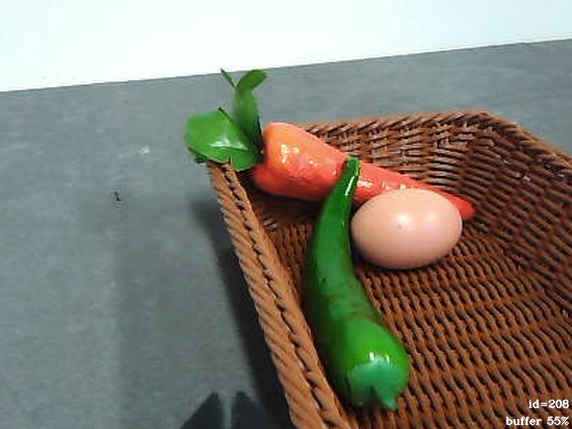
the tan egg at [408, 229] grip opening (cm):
5.8
